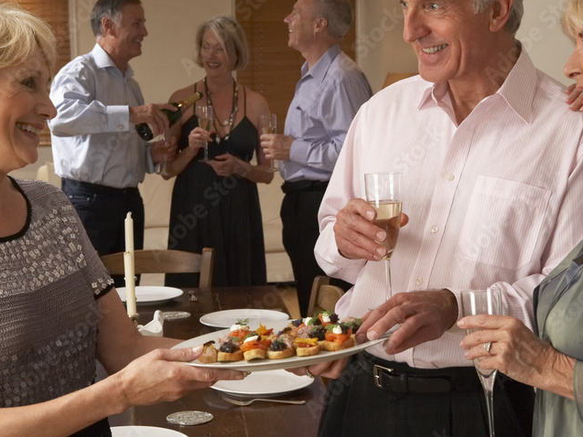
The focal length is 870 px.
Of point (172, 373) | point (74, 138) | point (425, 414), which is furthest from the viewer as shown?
point (74, 138)

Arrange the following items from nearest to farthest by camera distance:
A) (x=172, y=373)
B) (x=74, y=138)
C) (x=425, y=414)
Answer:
1. (x=172, y=373)
2. (x=425, y=414)
3. (x=74, y=138)

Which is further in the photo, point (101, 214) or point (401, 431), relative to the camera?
point (101, 214)

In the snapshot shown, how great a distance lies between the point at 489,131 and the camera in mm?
1596

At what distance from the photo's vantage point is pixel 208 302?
2942 millimetres

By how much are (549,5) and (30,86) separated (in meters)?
1.94

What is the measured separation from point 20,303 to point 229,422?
58 centimetres

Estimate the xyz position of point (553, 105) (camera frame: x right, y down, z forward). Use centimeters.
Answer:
(47, -20, 157)

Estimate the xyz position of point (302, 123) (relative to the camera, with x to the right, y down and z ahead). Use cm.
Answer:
(5, -47, 427)

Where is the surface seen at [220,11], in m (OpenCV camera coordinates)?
(-0.70, -2.02, 8.46)

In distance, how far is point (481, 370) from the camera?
134cm

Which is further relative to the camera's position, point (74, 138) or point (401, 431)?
point (74, 138)

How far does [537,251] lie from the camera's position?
60.5 inches

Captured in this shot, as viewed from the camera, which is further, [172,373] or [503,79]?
[503,79]

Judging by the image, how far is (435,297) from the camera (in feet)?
4.84

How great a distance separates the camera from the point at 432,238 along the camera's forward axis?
1.60m

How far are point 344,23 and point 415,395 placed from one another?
3133 millimetres

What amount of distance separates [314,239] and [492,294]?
116 inches

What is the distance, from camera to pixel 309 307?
276 cm

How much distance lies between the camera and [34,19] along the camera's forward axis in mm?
1451

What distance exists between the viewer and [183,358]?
4.15ft

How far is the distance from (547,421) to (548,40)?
1.82 metres

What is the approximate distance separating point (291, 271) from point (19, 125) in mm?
5520
